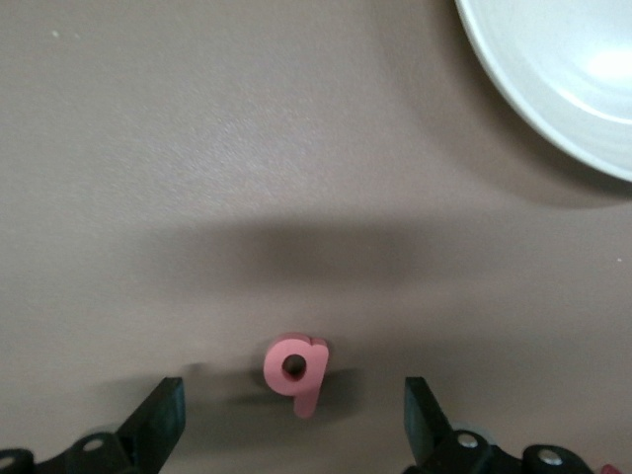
[request] Q: distance between the surface at [411, 442] and the surface at [104, 416] (cm)? Format: JSON
[reply] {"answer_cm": 13}
[request] Say the depth of the surface at [411, 442]. In cm, please. Format: JSON
[reply] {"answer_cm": 14}
[request] Between the surface at [615, 67] and the surface at [143, 456], which is nearer the lens? Format: JSON
[reply] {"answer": "surface at [143, 456]"}
[request] Where along the depth axis is the surface at [251, 113], counting from the camera (cm)? Format: JSON
[reply] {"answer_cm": 15}
[request] From where this photo was taken, how far away is the surface at [376, 33] (cm)? Format: JSON
[reply] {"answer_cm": 15}
[request] Where along the depth axis is the surface at [105, 354], counting from the camera (cm)? Format: JSON
[reply] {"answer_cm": 16}
[request] Is the surface at [104, 416] less than 20 centimetres out from the lens? Format: JSON
[reply] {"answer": true}
